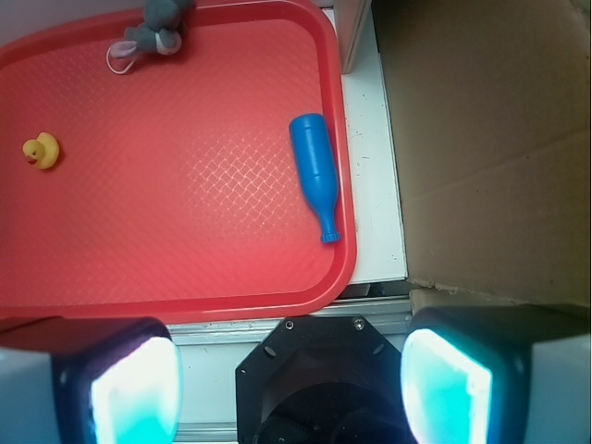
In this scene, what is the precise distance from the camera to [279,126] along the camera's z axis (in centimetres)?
29.5

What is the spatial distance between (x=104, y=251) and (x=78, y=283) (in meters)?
0.04

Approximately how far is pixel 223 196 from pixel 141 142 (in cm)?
9.7

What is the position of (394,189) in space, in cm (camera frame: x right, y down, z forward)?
(11.0, -3.6, 29.4)

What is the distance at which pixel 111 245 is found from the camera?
0.28m

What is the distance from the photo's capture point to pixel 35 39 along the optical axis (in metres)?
0.29

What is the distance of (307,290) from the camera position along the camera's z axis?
28.5cm

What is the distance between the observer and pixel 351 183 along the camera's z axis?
294 millimetres

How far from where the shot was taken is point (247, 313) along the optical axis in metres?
0.27

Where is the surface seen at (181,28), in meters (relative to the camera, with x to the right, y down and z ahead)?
(-0.100, -0.200, 0.295)

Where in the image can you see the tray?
(278, 300)

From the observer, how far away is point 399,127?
10.88 inches

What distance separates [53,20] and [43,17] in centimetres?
1.1

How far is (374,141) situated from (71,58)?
12.72 inches

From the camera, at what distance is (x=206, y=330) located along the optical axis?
283 millimetres
